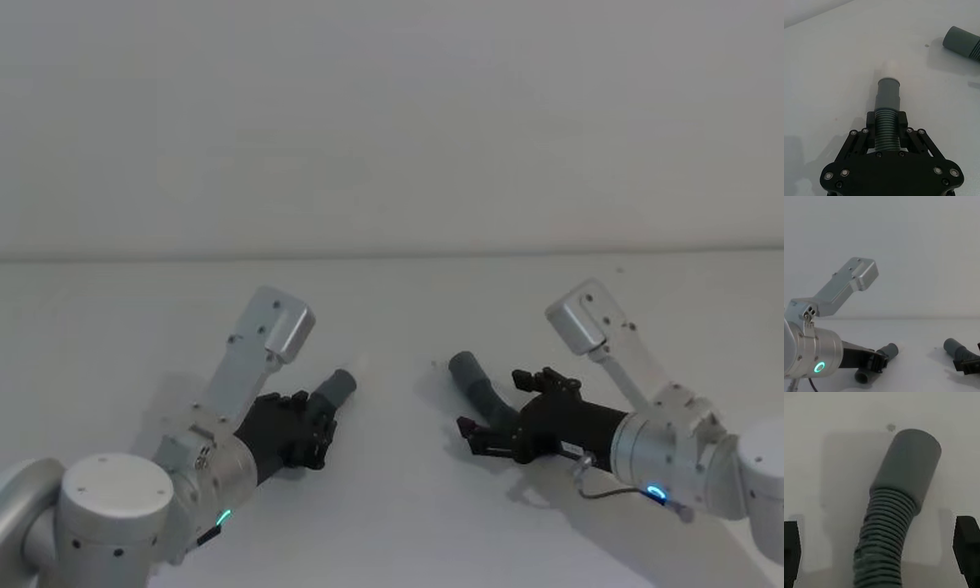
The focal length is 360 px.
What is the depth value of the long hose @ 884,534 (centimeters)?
16 centimetres.
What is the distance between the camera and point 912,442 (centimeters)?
17 centimetres.
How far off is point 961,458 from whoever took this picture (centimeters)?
19 centimetres.
